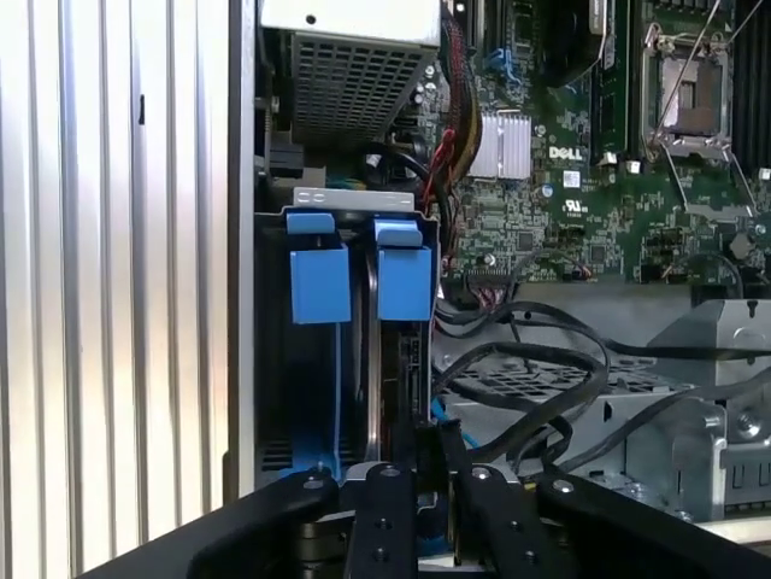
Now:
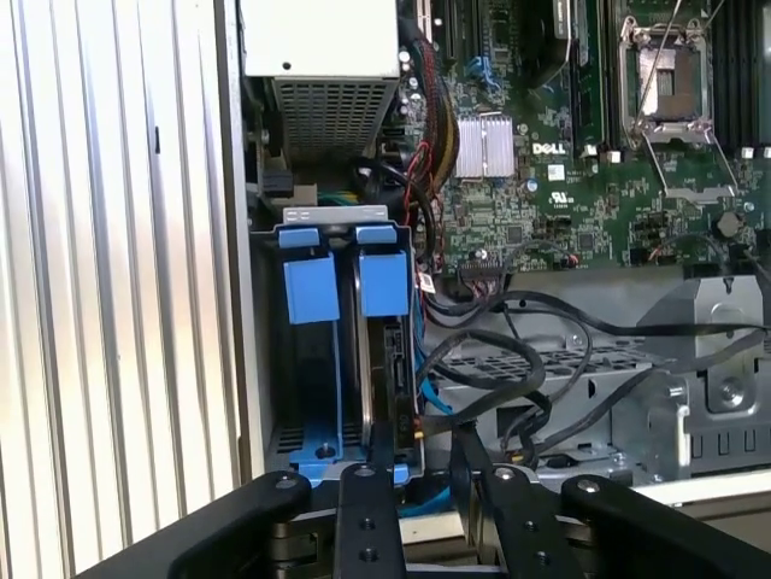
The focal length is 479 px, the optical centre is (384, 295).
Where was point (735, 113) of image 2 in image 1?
[753, 133]
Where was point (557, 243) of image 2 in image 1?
[568, 253]
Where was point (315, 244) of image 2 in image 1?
[328, 232]
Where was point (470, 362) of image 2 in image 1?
[472, 375]
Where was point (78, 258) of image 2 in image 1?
[42, 235]
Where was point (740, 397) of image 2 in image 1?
[757, 428]
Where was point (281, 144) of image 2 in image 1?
[290, 116]
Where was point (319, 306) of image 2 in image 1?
[328, 305]
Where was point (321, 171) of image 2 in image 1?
[323, 158]
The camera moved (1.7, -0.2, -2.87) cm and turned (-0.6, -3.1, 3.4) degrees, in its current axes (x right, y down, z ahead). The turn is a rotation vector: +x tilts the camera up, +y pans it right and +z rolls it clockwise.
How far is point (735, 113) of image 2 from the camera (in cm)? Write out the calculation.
Match in image 1: (753, 133)
Lens distortion: small
Corrected for the turn = (753, 133) rotated by (0.6, 3.1, -3.4) degrees = (787, 97)
Disparity in x = 787 - 735 = 52 px
Pixels from centre = 787 - 384 = 403 px
Depth = (focal length * move right - pixels from centre * move ahead) / disparity = (479 * 1.7 - 403 * (-2.87)) / 52 = (814.3 - (-1156.61)) / 52 = 1970.91 / 52 = 37.9 cm
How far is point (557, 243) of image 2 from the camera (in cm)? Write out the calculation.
Match in image 1: (568, 253)
Lens distortion: small
Corrected for the turn = (568, 253) rotated by (0.6, 3.1, -3.4) degrees = (596, 235)
Disparity in x = 596 - 557 = 39 px
Pixels from centre = 596 - 384 = 212 px
Depth = (focal length * move right - pixels from centre * move ahead) / disparity = (479 * 1.7 - 212 * (-2.87)) / 39 = (814.3 - (-608.44)) / 39 = 1422.74 / 39 = 36.5 cm
